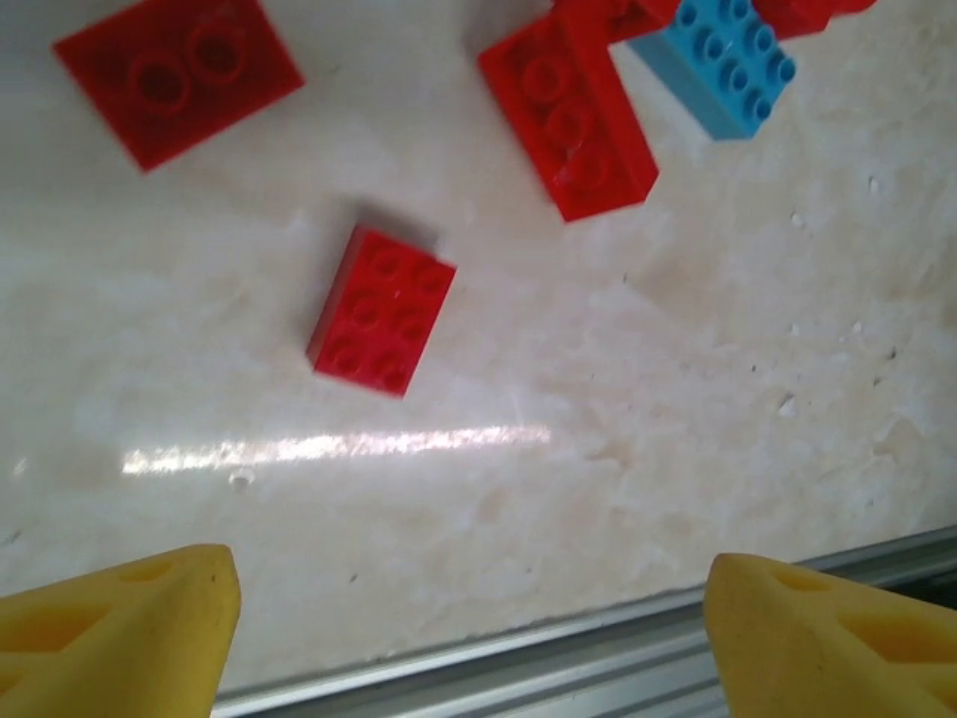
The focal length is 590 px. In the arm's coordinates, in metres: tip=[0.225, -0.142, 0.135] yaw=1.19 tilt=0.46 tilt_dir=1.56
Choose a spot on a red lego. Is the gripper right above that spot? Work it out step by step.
Red lego: at (382, 310)
Where the gripper would land: (332, 385)
Offset right in the picture ≈ 0.017 m
Offset up in the picture ≈ 0.023 m
Picture right, in the arm's axes = (cos(yaw), sin(yaw)) = (cos(1.19), sin(1.19)) = (0.372, 0.928)
Picture up, in the arm's axes = (-sin(yaw), cos(yaw)) = (-0.928, 0.372)
Move = offset right × picture right + offset up × picture up = 0.017 × (0.372, 0.928) + 0.023 × (-0.928, 0.372) = (-0.015, 0.024) m
Goal = tip + move = (0.225, -0.142) + (-0.015, 0.024) = (0.210, -0.118) m
Length of the move = √((-0.015)² + 0.024²) = 0.028 m
Lined up (within 0.02 m)? 0.028 ≥ 0.02, so no
